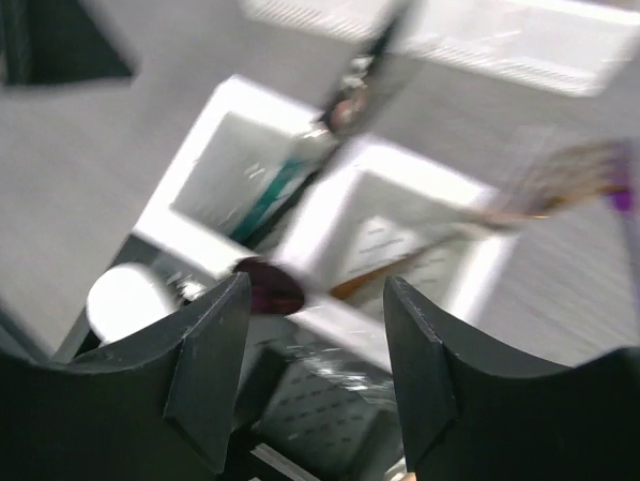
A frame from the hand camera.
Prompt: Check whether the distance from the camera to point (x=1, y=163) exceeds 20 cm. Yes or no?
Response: Yes

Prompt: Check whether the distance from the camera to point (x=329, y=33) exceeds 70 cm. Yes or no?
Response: No

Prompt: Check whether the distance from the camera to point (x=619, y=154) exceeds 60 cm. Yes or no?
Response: No

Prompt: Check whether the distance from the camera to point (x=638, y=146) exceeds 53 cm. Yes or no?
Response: No

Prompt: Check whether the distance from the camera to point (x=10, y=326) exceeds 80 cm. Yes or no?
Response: No

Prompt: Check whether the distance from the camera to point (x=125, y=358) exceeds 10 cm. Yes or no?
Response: No

